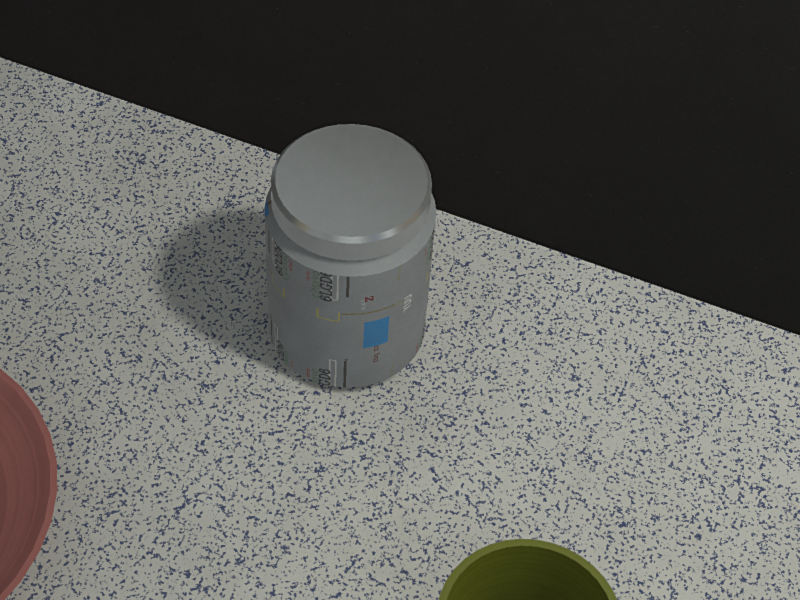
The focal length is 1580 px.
Judging by depth only, is the surface at <616, 230> nearer to the viewer than the jar near <348, 254>? Return a boolean.
false
Judging by depth only, is the surface at <555, 530> nearer to the viewer than the surface at <109, 46>? Return a boolean.
true
Judging by depth only, is the surface at <18, 450> nearer to the viewer than the surface at <446, 198>? Return a boolean.
true
From where this photo was taken, how far away is the surface at <702, 189>, in cm?
It's roughly 114.3 centimeters from the lens.
Let me know the depth of the surface at <281, 140>. Give it in cm.
Estimated at 129.2 centimeters.
Find the distance between the jar near <348, 254> and the surface at <702, 189>. Give it in cm.
Close to 54.0 centimeters.
